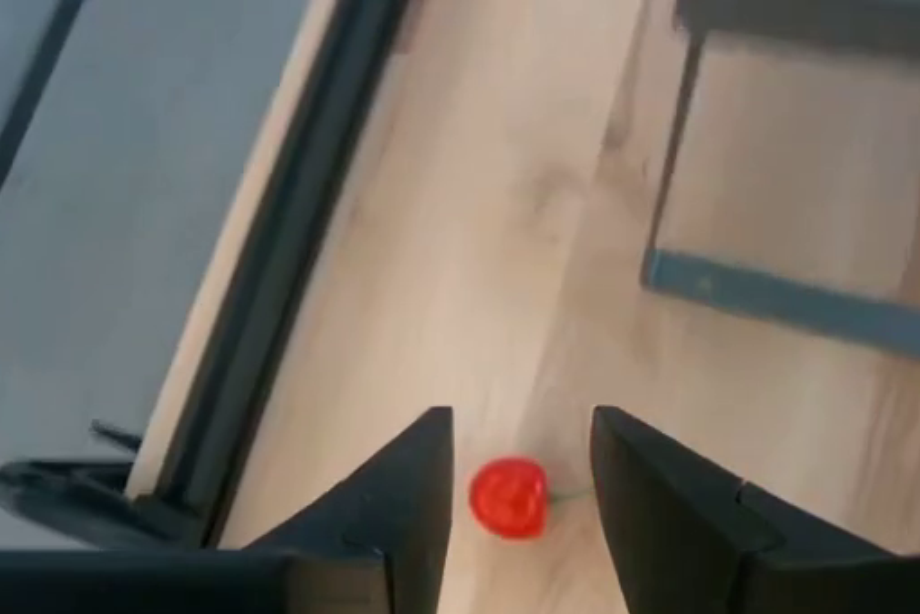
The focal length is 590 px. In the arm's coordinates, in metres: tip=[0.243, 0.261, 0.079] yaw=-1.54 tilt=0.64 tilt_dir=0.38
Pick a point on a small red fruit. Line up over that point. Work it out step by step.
Small red fruit: at (511, 497)
Spot straight below the gripper: (576, 451)
Gap right in the picture ≈ -0.019 m
Gap up in the picture ≈ -0.013 m
Picture right, in the arm's axes = (cos(yaw), sin(yaw)) = (cos(-1.54), sin(-1.54)) = (0.031, -1.000)
Picture up, in the arm's axes = (-sin(yaw), cos(yaw)) = (1.000, 0.031)
Move = gap right × picture right + gap up × picture up = -0.019 × (0.031, -1.000) + (-0.013) × (1.000, 0.031) = (-0.014, 0.019) m
Target = tip + move = (0.243, 0.261) + (-0.014, 0.019) = (0.229, 0.280) m
Length of the move = √((-0.014)² + 0.019²) = 0.024 m
Already lined up (within 0.02 m)? 0.024 ≥ 0.02, so no
